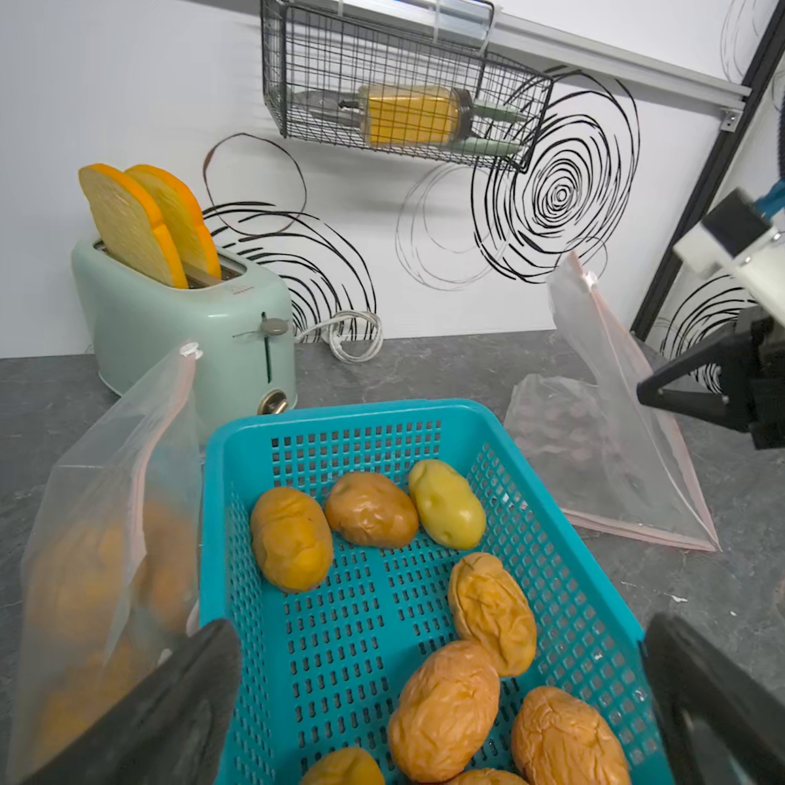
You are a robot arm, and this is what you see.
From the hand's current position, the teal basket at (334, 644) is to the left.
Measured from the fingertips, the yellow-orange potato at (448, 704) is 0.230 m away.
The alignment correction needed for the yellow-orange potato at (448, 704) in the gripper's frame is 0.007 m right and 0.204 m down.
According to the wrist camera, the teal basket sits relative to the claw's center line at 0.235 m down.
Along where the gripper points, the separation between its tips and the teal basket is 0.166 m.
